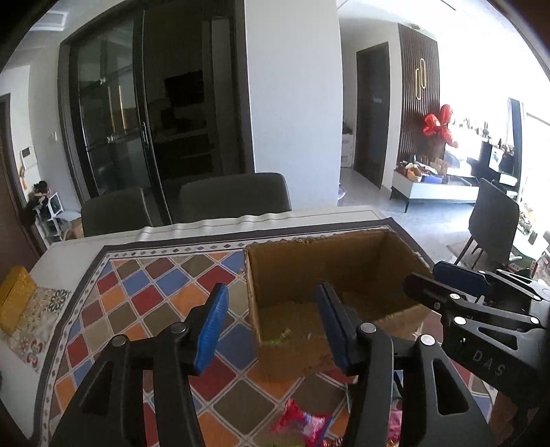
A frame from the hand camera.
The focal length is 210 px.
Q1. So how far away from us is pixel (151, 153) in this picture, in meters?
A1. about 1.251 m

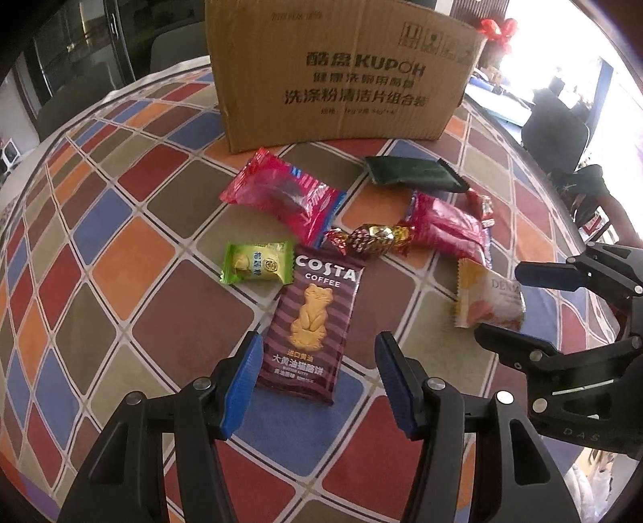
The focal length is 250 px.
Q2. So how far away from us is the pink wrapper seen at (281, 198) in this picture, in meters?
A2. about 0.146 m

